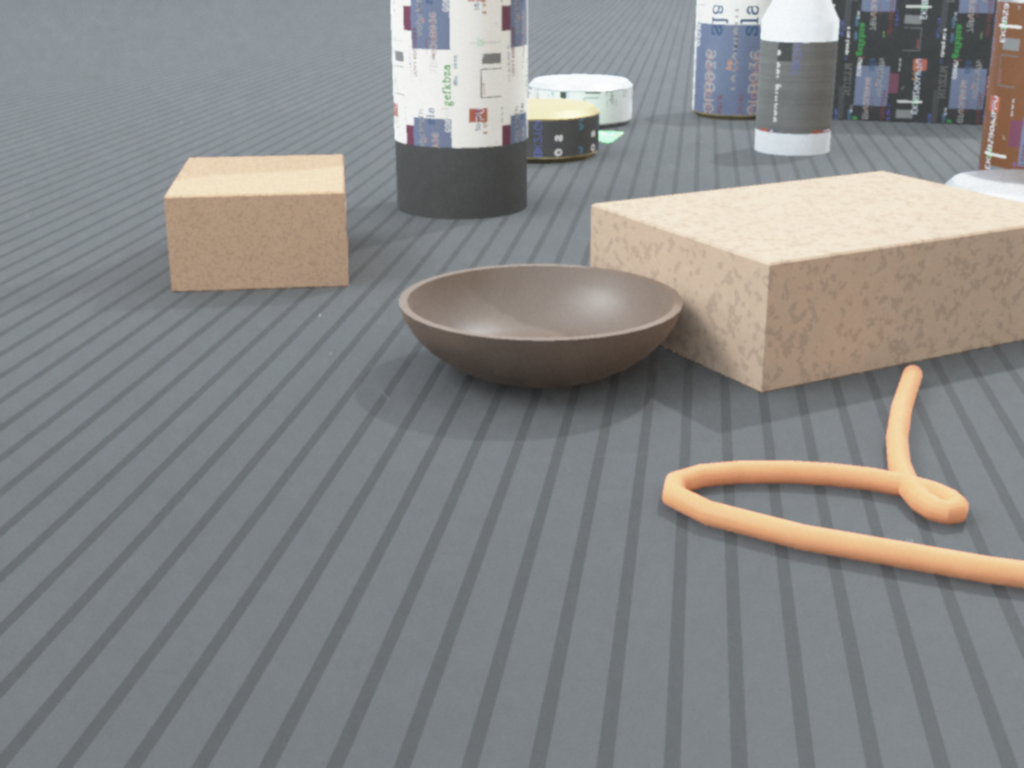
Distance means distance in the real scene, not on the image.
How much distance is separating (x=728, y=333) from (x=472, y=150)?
11.50 inches

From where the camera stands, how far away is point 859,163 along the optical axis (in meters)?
0.909

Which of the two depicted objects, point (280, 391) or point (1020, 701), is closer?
point (1020, 701)

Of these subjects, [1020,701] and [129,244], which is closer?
[1020,701]

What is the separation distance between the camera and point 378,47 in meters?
1.767

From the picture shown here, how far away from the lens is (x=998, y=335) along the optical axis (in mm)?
515

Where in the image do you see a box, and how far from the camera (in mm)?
(824, 273), 462 mm

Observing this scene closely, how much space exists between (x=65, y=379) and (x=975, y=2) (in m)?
0.835

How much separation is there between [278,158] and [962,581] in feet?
1.450

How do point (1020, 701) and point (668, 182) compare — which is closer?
point (1020, 701)

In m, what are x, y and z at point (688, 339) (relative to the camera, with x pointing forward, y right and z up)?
(0.499, 0.067, 0.017)

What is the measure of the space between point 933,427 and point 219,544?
0.763 ft

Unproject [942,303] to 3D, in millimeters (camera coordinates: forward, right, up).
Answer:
(495, 161, 30)

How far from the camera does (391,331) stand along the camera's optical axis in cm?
53.7

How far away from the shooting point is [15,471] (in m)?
0.400

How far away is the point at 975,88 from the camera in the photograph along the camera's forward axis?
1071 mm

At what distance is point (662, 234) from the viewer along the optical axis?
503 millimetres

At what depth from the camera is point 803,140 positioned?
3.073 feet
